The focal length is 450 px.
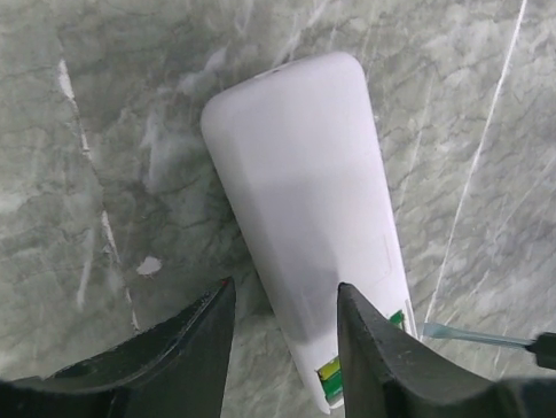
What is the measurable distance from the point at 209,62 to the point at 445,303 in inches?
6.40

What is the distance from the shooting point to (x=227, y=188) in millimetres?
137

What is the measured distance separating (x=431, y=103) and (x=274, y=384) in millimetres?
130

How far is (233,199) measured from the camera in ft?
0.45

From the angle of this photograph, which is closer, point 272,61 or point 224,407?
point 272,61

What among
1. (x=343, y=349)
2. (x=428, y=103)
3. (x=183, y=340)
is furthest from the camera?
(x=428, y=103)

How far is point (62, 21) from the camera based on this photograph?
4.55 inches

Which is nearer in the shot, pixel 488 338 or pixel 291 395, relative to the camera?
pixel 291 395

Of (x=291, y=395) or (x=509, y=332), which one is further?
(x=509, y=332)

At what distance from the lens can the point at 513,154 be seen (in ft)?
0.71

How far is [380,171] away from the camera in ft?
0.50

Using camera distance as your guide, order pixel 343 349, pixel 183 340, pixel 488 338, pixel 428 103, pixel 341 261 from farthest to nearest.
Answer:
pixel 488 338 → pixel 428 103 → pixel 341 261 → pixel 343 349 → pixel 183 340

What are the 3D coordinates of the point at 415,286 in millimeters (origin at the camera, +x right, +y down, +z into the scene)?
(65, 36, 206)

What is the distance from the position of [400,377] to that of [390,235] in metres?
0.10

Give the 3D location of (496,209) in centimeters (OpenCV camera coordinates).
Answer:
(11.2, 0.0, 22.3)

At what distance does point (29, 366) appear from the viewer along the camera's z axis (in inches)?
5.13

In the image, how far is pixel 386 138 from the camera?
0.17 meters

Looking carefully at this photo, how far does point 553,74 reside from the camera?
8.57 inches

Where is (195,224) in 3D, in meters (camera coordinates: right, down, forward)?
(-0.026, 0.005, 0.145)

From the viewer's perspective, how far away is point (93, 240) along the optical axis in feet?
0.43

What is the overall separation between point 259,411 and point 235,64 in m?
0.13

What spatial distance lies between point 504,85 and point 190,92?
0.483 ft

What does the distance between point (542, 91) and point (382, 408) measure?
21.1cm
